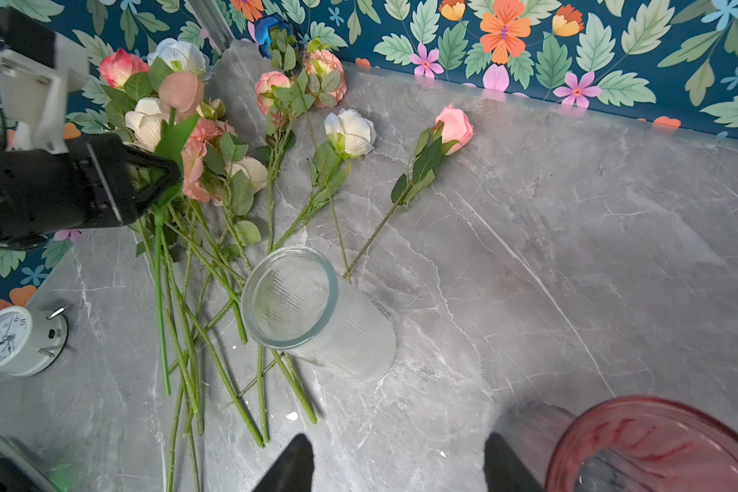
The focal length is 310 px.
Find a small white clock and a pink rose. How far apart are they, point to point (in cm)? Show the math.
Small white clock: at (20, 341), depth ≈ 41.6 cm
Pink rose: at (119, 65), depth ≈ 49.1 cm
Difference in the image plane ≈ 39.4 cm
Depth difference = 49.1 - 41.6 = 7.5 cm
Total distance = sqrt(difference in the image plane^2 + depth difference^2) = sqrt(39.4^2 + 7.5^2) = 40.1 cm
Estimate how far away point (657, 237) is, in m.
0.38
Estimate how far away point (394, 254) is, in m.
0.43
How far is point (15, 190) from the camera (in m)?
0.21
